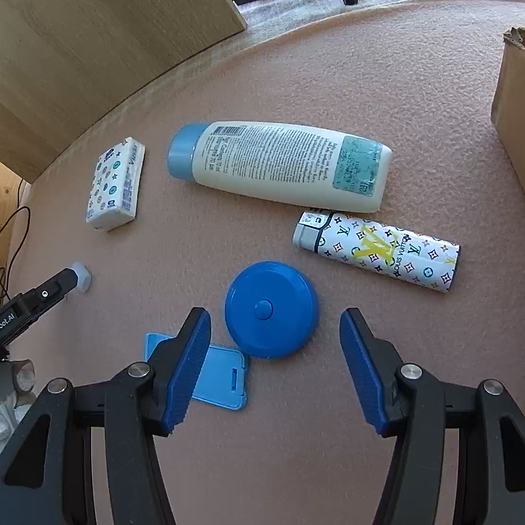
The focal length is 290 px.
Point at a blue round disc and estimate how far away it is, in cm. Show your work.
Pixel: (271, 302)
Edge pixels: (271, 261), (271, 358)
Apparent size = 358 - 261 = 97 px
Physical size ≈ 4.9 cm
Distance from the camera = focal length · physical size / apparent size = 290 · 4.9 / 97 = 14.6 cm
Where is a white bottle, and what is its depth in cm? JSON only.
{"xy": [286, 163], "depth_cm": 14.4}
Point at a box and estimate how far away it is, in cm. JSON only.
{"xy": [113, 193], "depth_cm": 21.0}
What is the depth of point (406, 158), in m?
0.142
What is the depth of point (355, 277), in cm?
13.9
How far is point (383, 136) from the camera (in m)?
0.151
